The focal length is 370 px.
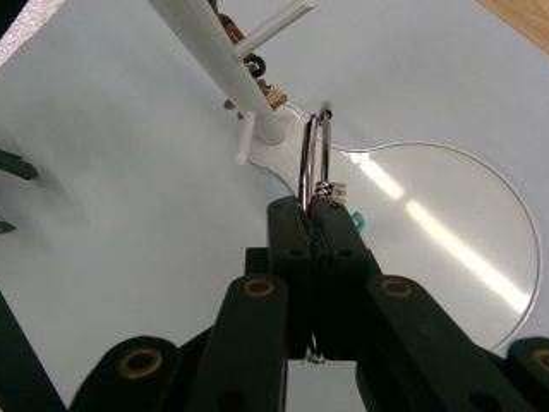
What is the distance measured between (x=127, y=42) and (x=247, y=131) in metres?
0.229

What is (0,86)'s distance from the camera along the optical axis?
1.350 feet

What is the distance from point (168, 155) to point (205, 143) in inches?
1.48

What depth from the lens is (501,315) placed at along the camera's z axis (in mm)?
261

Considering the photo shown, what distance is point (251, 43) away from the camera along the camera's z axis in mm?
179

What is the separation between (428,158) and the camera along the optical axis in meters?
0.288

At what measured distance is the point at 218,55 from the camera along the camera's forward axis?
18.4 cm

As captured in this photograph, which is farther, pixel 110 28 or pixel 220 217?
pixel 110 28

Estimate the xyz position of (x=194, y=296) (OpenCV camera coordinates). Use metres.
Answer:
(-0.070, 0.079, 0.326)

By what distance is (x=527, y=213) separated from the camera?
0.872ft

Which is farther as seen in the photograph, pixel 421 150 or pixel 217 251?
pixel 217 251

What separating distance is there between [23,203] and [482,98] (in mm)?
442

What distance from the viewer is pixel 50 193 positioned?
378 millimetres

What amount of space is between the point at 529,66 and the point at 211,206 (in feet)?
0.906

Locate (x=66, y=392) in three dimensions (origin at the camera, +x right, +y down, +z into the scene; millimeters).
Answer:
(-195, 174, 345)

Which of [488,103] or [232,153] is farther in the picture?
[232,153]

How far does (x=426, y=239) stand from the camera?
27.8cm

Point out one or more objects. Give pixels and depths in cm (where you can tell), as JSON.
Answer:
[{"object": "post", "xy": [210, 59], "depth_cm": 18.4}, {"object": "metal key ring", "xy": [313, 155]}]
